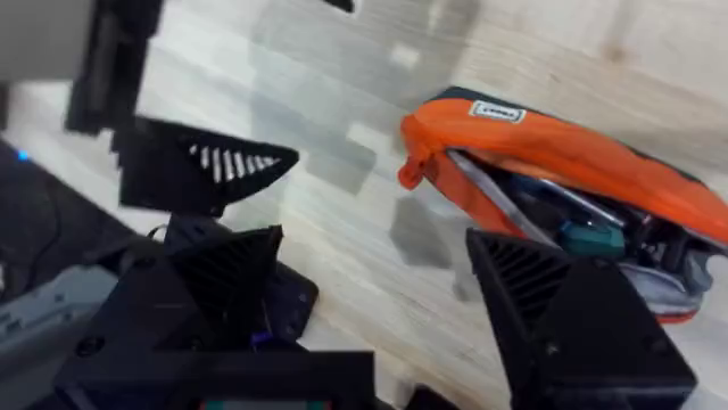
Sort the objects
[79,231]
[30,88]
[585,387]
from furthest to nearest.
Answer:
1. [79,231]
2. [30,88]
3. [585,387]

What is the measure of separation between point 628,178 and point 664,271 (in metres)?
0.080

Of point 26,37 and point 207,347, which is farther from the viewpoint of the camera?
point 26,37

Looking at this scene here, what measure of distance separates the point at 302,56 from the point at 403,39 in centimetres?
10.3

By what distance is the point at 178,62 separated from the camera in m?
0.465

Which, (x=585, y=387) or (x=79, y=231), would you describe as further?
(x=79, y=231)

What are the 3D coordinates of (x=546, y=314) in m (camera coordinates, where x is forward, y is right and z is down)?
(0.118, 0.050, 0.033)

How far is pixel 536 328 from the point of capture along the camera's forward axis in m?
0.115

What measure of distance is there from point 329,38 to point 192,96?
176 millimetres

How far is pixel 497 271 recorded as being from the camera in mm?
147

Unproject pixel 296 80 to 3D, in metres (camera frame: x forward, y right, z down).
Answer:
(0.412, -0.072, -0.117)

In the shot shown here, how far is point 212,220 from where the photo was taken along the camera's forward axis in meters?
0.465

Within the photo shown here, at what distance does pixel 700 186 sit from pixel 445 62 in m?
0.204

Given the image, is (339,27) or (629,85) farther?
(339,27)

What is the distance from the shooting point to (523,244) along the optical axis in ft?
0.519

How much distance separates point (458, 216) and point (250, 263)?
0.798 feet

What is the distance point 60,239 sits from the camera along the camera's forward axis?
6.761ft

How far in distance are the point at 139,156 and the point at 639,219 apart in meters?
0.308

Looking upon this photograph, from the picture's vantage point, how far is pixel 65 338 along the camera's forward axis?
262mm

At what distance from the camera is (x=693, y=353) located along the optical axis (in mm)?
310

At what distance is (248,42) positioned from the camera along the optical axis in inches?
16.87

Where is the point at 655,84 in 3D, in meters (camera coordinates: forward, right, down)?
(0.302, 0.208, -0.083)

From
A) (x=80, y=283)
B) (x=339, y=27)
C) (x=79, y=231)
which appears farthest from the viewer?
(x=79, y=231)
